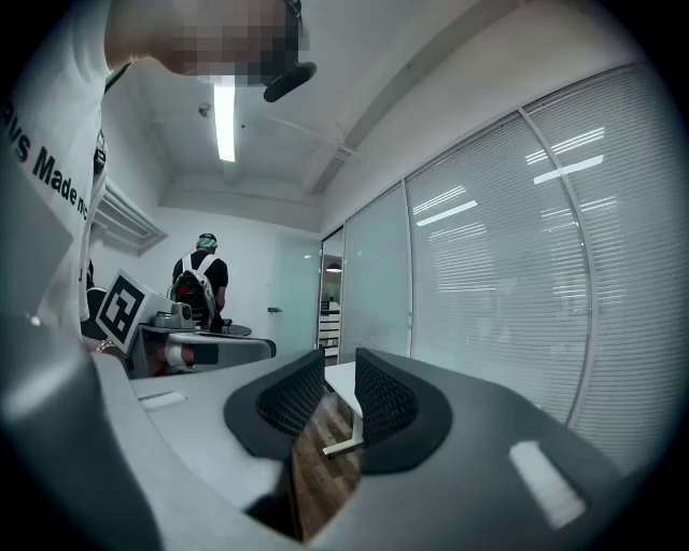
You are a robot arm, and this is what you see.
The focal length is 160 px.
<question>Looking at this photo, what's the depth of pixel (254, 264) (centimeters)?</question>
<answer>approx. 284.7cm</answer>
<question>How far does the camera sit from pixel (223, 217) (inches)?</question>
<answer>approx. 106.2in</answer>
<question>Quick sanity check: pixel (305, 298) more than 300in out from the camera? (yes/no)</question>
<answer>no</answer>
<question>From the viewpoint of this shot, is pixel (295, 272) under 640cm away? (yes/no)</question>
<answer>yes</answer>
